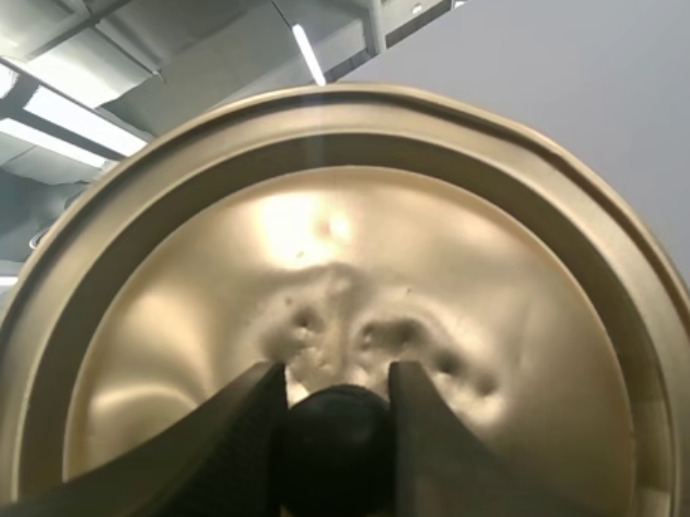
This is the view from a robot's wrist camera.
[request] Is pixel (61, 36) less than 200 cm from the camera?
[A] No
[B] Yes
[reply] B
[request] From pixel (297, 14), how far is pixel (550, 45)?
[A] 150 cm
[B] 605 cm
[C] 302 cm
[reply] A
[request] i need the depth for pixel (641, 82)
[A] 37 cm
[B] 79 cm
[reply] A
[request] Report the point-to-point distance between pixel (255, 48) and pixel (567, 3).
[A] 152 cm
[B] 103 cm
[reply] A
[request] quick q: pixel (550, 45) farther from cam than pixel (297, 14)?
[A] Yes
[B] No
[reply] B
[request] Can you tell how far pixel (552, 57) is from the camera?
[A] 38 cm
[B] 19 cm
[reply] A
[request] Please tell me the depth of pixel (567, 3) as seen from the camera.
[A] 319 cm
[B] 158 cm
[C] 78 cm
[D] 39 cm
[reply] D
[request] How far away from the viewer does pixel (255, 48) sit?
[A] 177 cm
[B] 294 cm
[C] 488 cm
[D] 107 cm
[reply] A
